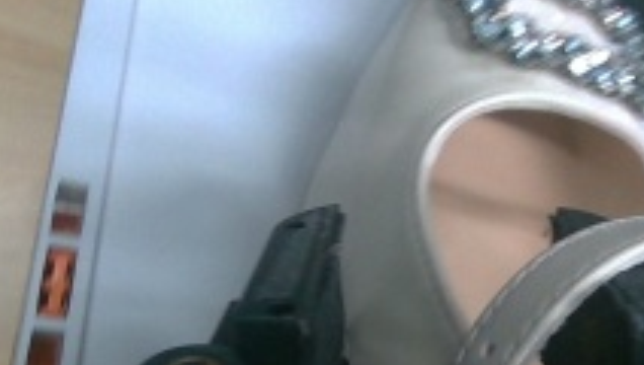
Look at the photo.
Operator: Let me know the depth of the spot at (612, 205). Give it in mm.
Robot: Its depth is about 135 millimeters.
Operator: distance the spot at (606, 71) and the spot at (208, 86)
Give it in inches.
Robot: It comes to 3.3 inches.
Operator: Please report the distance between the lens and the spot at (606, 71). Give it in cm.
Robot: I'd estimate 13.6 centimeters.
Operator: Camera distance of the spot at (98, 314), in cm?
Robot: About 11.6 centimeters from the camera.
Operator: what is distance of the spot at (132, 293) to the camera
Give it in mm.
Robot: 120 millimeters.
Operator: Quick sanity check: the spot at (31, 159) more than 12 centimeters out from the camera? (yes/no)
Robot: yes
